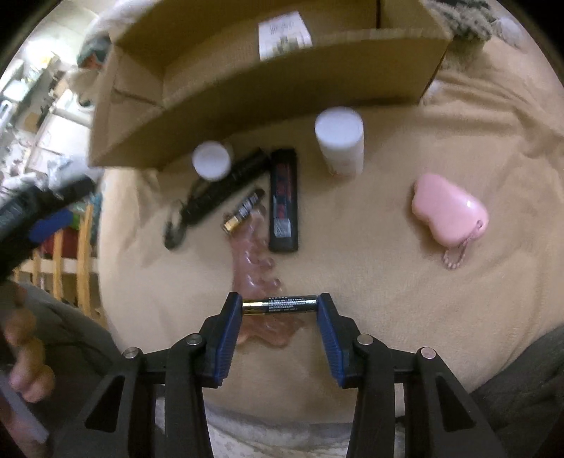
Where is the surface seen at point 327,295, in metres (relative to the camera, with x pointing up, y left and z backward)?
(-0.028, -0.026, -0.115)

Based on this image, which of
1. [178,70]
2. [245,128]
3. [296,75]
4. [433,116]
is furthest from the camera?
[178,70]

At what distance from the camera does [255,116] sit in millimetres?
142

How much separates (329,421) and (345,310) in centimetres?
8.9

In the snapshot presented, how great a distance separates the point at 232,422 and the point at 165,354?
13.7 centimetres

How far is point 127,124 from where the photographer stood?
0.169m

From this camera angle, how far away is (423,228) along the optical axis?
0.113 m

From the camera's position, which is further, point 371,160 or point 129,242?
point 129,242

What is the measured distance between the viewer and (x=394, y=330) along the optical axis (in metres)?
0.112

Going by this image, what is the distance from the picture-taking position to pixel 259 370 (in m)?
0.139

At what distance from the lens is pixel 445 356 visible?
94 millimetres

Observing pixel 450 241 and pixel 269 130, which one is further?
pixel 269 130

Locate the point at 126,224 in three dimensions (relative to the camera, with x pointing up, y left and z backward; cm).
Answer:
(2.6, 19.8, -22.5)

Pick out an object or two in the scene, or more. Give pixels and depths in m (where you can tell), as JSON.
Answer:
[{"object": "black AA battery", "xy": [280, 305], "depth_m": 0.118}, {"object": "black rectangular pack", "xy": [282, 204], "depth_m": 0.143}, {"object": "pink heart-shaped case", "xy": [449, 209], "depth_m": 0.098}, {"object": "cord", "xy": [219, 190]}]

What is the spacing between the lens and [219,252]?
0.164 m

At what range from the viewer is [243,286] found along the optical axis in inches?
5.96

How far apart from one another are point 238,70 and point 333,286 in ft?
0.434

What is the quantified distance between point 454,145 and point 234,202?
17.7cm
